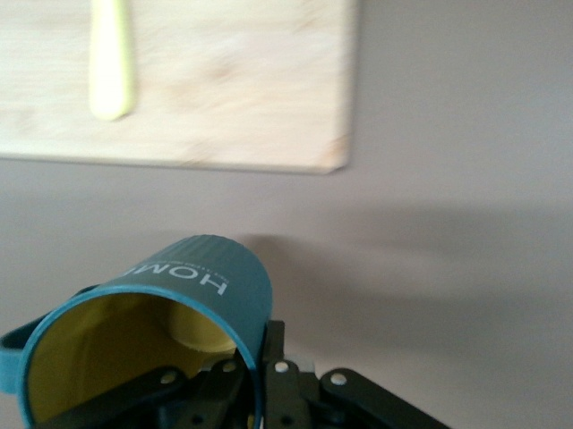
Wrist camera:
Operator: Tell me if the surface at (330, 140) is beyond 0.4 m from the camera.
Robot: No
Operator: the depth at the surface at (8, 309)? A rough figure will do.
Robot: About 0.29 m
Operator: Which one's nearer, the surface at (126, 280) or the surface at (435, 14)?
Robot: The surface at (126, 280)
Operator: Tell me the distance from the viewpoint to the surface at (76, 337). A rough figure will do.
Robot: About 0.14 m
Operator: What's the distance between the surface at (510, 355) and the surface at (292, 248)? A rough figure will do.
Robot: About 0.17 m
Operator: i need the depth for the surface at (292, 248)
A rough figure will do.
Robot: About 0.25 m
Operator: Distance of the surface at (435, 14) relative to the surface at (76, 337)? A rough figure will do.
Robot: About 0.26 m
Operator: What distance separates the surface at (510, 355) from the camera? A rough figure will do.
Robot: About 0.24 m
